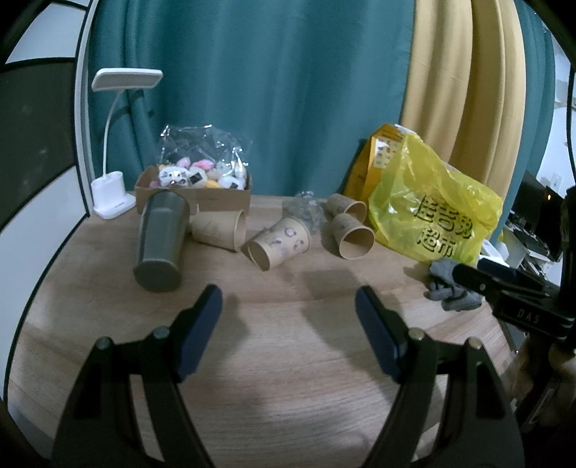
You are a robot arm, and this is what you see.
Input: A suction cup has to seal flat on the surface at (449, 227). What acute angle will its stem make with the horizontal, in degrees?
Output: 27
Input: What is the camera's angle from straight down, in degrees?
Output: 57
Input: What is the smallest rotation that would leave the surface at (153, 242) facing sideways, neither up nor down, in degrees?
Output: 79
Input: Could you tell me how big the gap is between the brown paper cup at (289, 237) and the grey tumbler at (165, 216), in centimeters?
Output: 10
